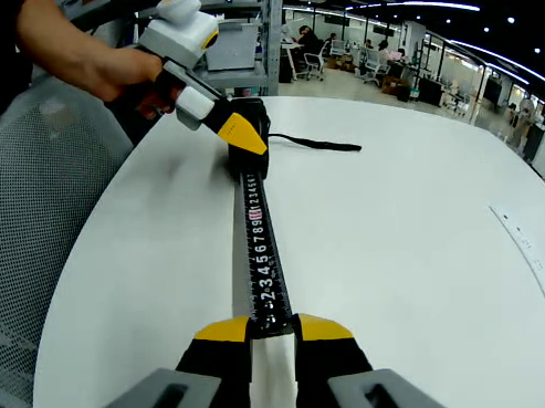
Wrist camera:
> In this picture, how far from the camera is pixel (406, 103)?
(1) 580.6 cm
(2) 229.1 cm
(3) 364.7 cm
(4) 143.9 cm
3
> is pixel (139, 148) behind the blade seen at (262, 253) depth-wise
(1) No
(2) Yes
2
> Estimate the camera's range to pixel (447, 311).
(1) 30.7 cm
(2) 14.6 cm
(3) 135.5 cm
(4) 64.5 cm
2
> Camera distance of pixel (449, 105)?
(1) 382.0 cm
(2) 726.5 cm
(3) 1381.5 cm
1
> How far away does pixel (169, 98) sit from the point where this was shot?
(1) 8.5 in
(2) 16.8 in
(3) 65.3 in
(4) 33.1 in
1
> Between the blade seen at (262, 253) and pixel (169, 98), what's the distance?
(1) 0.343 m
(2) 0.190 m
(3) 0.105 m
2
